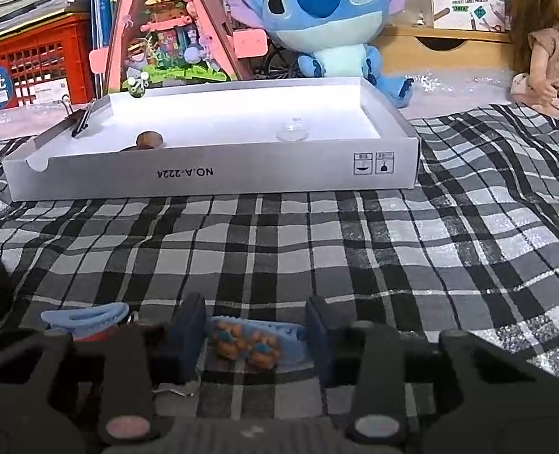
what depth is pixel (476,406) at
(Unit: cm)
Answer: 6.0
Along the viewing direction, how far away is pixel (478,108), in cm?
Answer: 38.2
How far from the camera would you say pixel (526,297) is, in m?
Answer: 0.174
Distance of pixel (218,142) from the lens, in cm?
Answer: 36.1
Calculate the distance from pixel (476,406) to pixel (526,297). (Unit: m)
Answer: 0.141
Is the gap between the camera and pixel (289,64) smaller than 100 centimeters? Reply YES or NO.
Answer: YES
